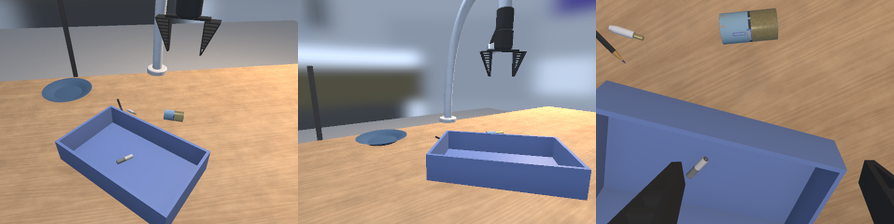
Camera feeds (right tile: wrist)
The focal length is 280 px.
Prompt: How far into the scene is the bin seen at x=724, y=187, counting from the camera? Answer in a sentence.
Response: The bin seen at x=724, y=187 has a depth from the camera of 44.5 cm.

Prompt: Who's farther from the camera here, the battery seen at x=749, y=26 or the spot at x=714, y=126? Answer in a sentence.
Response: Between the spot at x=714, y=126 and the battery seen at x=749, y=26, the one that lies farther from the camera is the spot at x=714, y=126.

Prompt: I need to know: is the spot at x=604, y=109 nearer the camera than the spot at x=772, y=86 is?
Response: Yes.

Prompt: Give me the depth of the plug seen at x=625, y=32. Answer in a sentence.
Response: From the lens, the plug seen at x=625, y=32 is about 31.6 cm away.

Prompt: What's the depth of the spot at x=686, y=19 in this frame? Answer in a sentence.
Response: From the viewpoint of this photo, the spot at x=686, y=19 is 31.5 cm away.

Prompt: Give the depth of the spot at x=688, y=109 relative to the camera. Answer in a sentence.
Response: The range from the camera to the spot at x=688, y=109 is 35.4 cm.

